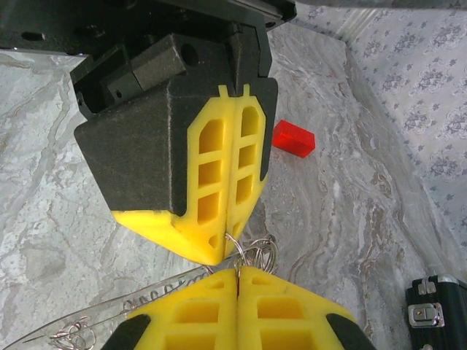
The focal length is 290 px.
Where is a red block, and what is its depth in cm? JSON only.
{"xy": [292, 138], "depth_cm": 40.8}
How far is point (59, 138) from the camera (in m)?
0.293
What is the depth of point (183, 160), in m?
0.077
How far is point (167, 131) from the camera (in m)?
0.071
